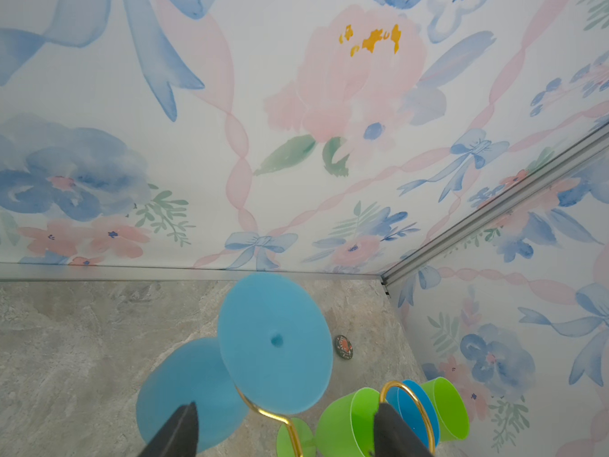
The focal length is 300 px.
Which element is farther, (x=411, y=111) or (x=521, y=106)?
(x=521, y=106)

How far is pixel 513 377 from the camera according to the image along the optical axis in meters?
0.70

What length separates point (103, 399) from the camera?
33.7cm

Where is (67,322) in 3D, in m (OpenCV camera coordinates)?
(-0.299, 0.111, 0.356)

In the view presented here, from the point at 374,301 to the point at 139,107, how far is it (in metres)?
0.68

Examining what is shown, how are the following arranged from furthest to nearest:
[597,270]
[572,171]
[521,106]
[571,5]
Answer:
[572,171]
[597,270]
[521,106]
[571,5]

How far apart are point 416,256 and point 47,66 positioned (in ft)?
2.77

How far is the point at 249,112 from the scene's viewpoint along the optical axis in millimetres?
336

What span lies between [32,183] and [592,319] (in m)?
0.93

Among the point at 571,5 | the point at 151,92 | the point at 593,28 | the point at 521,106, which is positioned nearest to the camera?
the point at 151,92

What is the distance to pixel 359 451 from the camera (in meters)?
0.33

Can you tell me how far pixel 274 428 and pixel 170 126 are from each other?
41.9 cm

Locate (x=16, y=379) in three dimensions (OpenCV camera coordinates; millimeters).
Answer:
(-314, 153, 299)

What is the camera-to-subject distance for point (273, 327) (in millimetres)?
171

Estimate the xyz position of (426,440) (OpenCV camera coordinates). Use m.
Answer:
(0.168, 0.276, 0.419)

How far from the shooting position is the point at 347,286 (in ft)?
2.51

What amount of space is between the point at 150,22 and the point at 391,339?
0.74 meters

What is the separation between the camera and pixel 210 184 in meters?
0.39

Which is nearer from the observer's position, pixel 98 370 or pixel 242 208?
pixel 98 370

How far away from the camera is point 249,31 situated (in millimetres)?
274

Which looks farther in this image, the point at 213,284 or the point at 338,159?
the point at 213,284

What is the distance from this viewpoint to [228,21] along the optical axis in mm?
261

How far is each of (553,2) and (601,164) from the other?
427mm
